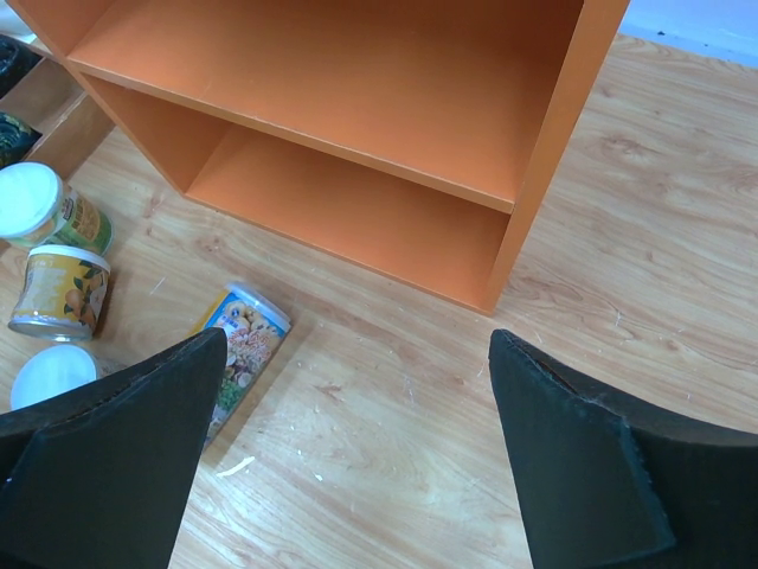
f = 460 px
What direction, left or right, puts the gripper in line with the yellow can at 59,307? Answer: left
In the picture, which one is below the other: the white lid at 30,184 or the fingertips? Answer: the fingertips
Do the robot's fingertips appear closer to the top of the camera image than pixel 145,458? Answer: yes
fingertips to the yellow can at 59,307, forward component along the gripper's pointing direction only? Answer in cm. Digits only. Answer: 15.6
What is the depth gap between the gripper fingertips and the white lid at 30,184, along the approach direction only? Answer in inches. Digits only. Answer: 9.9
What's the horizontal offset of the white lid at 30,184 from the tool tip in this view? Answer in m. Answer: 0.305 left
